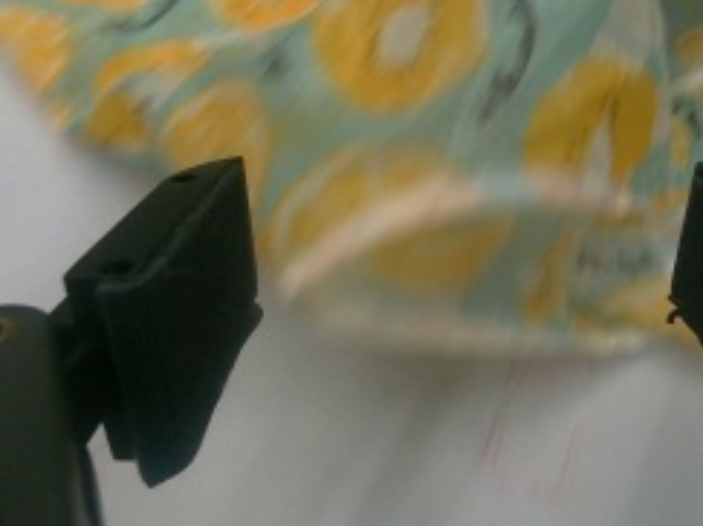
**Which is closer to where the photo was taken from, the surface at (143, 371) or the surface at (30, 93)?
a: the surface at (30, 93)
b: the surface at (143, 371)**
b

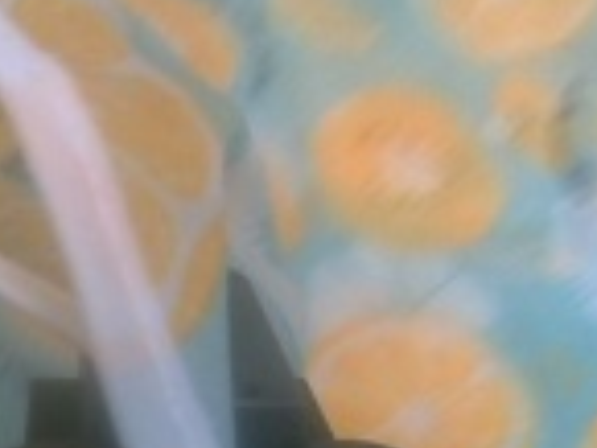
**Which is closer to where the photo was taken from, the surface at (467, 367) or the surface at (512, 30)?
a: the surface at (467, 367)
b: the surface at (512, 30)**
a

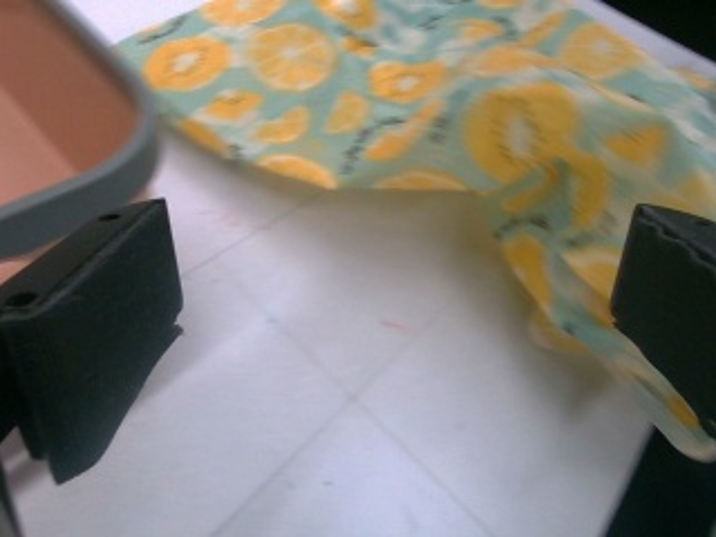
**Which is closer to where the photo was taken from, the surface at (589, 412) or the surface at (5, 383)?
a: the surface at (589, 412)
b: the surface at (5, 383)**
b

